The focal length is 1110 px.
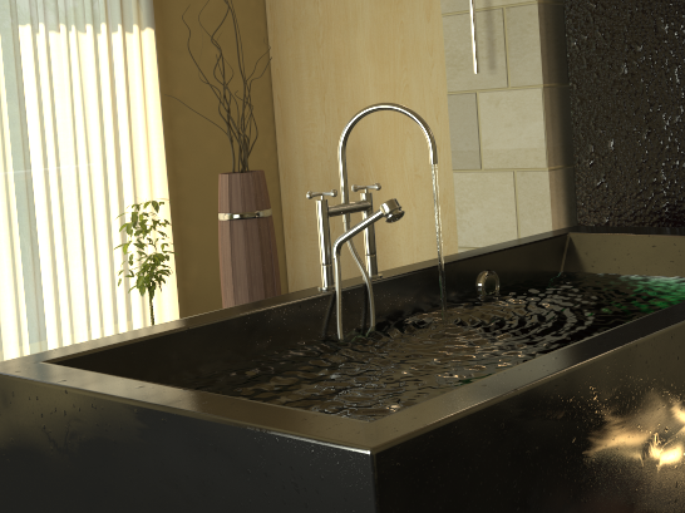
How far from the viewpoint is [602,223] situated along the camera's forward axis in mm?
3963

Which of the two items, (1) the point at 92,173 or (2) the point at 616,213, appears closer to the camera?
(2) the point at 616,213

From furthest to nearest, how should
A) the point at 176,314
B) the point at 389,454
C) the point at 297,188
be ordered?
1. the point at 297,188
2. the point at 176,314
3. the point at 389,454

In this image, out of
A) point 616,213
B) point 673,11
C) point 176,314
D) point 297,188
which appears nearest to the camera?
point 673,11

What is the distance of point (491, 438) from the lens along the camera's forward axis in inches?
66.0

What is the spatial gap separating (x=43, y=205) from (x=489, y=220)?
1.84m

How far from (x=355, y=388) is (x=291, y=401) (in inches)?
5.3

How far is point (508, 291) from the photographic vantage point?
3.23 meters

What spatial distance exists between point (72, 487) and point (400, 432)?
2.49 ft

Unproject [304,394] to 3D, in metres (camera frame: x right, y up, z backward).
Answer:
(-0.08, -0.28, -2.27)

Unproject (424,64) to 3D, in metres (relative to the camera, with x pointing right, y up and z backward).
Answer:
(0.36, 0.84, -4.84)

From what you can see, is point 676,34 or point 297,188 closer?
point 676,34

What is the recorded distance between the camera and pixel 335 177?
5334 mm

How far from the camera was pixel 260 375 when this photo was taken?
2468 millimetres

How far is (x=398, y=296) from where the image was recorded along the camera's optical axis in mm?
2973

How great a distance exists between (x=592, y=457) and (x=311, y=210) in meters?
3.69

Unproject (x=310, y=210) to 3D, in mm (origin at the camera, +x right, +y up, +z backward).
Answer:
(-155, 230, -5489)

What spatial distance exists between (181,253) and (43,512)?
3.13 meters

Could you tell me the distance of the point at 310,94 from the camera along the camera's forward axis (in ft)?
17.6

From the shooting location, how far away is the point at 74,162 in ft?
15.6

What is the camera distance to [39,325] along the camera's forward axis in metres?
4.68

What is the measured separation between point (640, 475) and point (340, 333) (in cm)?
97

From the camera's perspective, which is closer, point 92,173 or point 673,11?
point 673,11
